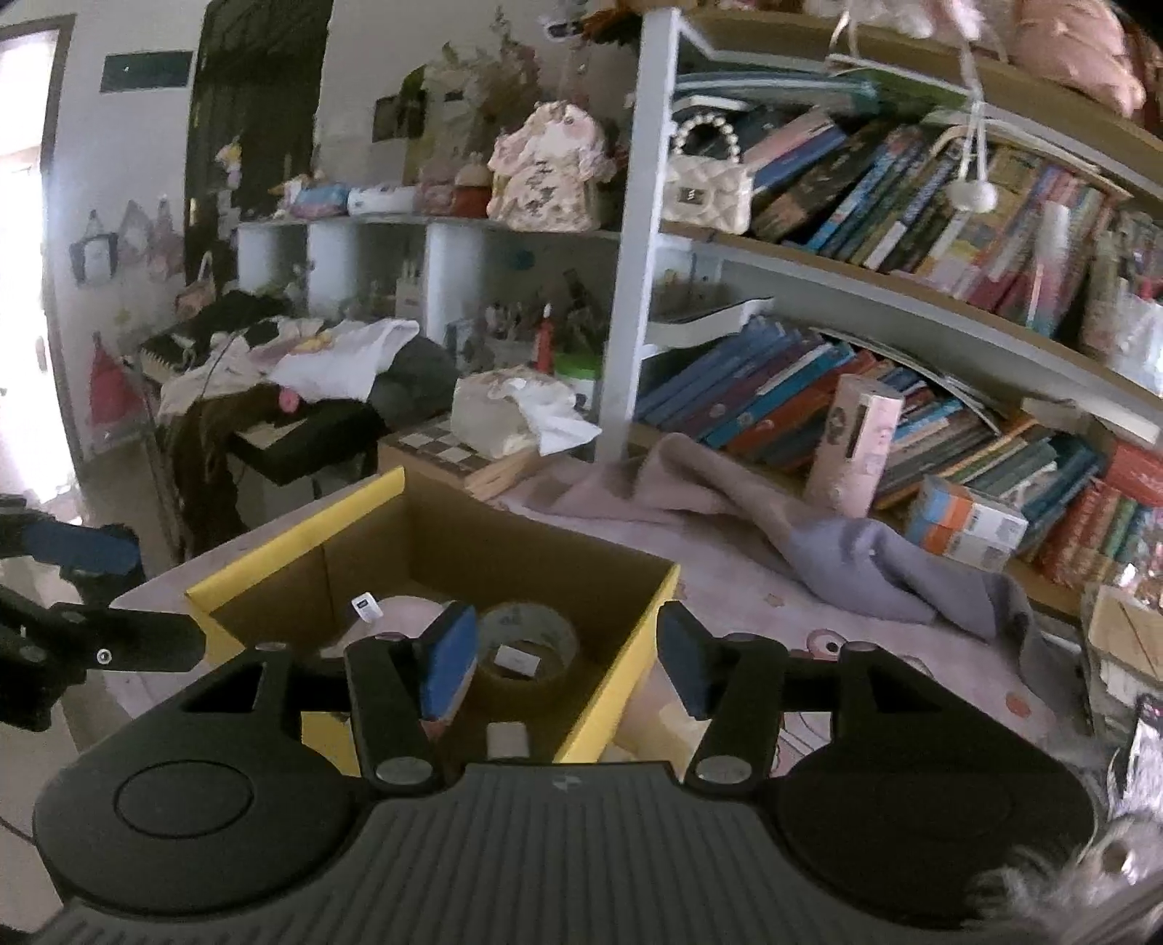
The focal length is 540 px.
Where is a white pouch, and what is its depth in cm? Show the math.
Position in the image: (506, 411)
Endpoints: (450, 418), (574, 407)
Span in the image = sqrt((574 - 450)**2 + (418 - 407)**2) = 124 px
Physical span ~ 14.5 cm
Distance from the camera = focal length * physical span / span in the image = 540 * 14.5 / 124 = 63.1 cm
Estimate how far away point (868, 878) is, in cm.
3.2
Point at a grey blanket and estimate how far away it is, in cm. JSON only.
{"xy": [858, 565], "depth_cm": 49.5}
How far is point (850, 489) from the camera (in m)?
0.562
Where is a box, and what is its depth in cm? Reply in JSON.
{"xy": [401, 533], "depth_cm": 45.6}
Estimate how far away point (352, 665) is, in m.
0.086
